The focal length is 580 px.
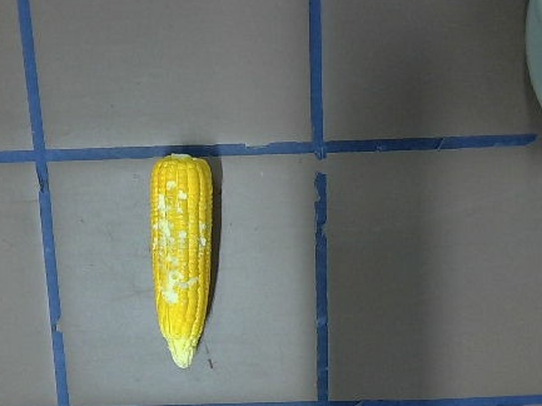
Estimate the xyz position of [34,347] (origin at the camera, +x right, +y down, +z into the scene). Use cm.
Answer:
(-21.5, 13.1, 52.3)

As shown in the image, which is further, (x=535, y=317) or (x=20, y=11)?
(x=535, y=317)

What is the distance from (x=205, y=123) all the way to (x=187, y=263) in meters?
0.119

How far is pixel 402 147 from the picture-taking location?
0.493 meters

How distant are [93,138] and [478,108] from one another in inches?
12.80

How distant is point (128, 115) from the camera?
19.27 inches

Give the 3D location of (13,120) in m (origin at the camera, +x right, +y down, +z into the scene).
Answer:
(-0.218, -0.069, 0.490)

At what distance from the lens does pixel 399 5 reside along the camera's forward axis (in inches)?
18.69

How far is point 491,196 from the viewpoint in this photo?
19.70 inches

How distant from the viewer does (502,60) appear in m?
0.482

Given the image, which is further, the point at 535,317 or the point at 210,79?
the point at 535,317

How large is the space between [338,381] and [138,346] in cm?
18.5

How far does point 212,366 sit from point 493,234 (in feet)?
0.907

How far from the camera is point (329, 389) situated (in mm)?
530

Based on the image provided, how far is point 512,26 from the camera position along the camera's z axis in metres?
0.477

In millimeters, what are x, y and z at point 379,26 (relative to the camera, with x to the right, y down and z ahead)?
(89, -143, 477)

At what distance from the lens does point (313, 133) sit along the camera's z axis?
492 millimetres

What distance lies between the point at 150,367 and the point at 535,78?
402mm

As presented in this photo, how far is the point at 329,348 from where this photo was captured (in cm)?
52.3

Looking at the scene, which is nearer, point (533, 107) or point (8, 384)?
point (533, 107)

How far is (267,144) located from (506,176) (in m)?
0.206
